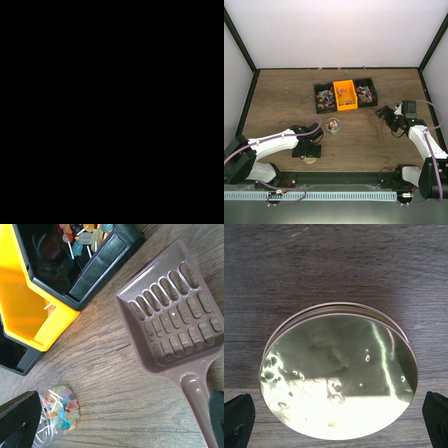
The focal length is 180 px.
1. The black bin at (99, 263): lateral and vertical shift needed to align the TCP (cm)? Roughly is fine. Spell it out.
three centimetres to the left; six centimetres up
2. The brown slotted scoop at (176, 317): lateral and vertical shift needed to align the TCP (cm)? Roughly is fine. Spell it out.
five centimetres to the right; one centimetre up
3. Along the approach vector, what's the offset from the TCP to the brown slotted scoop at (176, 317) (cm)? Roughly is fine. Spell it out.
ten centimetres
